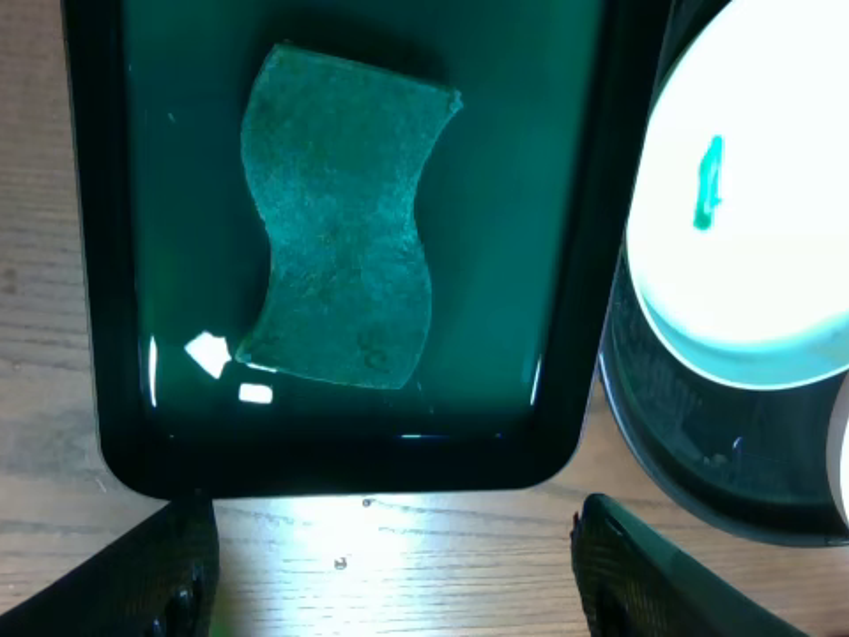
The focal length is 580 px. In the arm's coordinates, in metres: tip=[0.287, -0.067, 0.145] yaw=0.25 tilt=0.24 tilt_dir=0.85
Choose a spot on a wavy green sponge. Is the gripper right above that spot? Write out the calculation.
Wavy green sponge: at (342, 239)
Where the gripper would land: (327, 307)
Offset right in the picture ≈ 0.006 m
Offset up in the picture ≈ 0.025 m
Picture right, in the arm's axes = (cos(yaw), sin(yaw)) = (cos(0.25), sin(0.25)) = (0.969, 0.247)
Picture up, in the arm's axes = (-sin(yaw), cos(yaw)) = (-0.247, 0.969)
Move = offset right × picture right + offset up × picture up = 0.006 × (0.969, 0.247) + 0.025 × (-0.247, 0.969) = (0.000, 0.026) m
New position = tip + move = (0.287, -0.067) + (0.000, 0.026) = (0.287, -0.041) m
Length of the move = √(0.000² + 0.026²) = 0.026 m
Lined up (within 0.02 m)? 0.026 ≥ 0.02, so no
